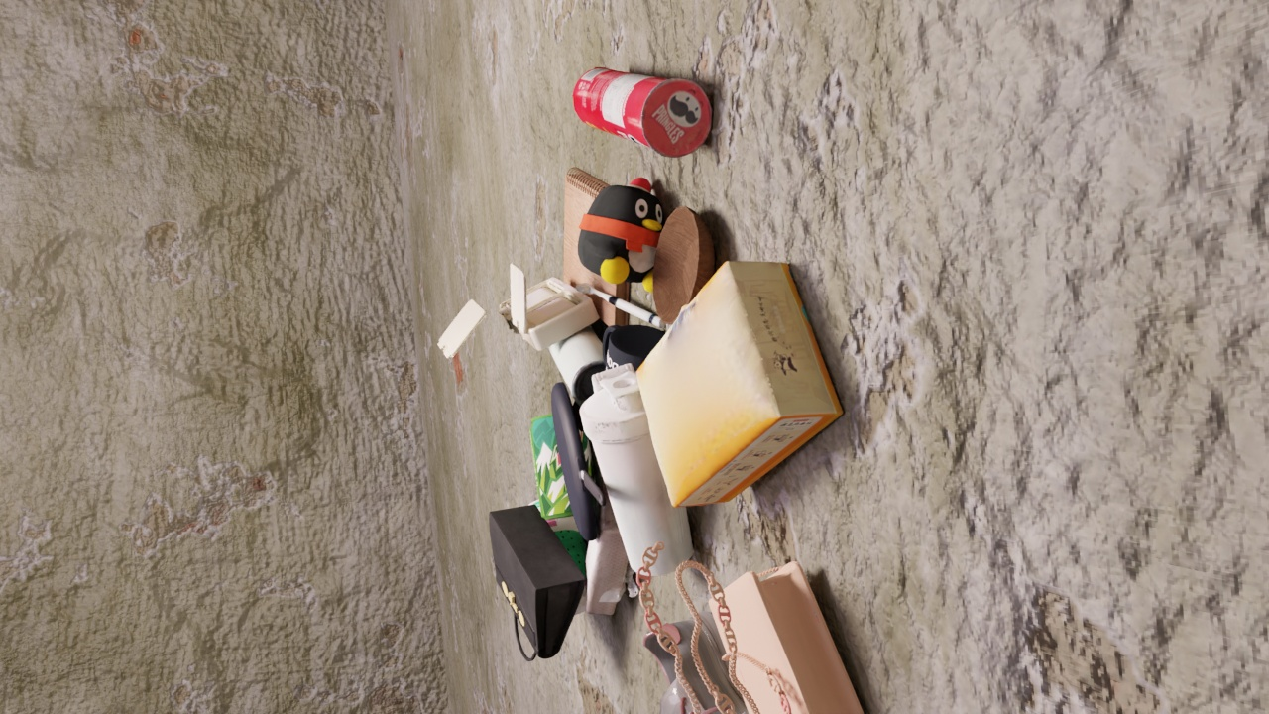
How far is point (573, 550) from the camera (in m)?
1.317
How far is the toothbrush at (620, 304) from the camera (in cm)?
108.3
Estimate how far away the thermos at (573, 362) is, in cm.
117.6
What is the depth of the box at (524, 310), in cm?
117.1
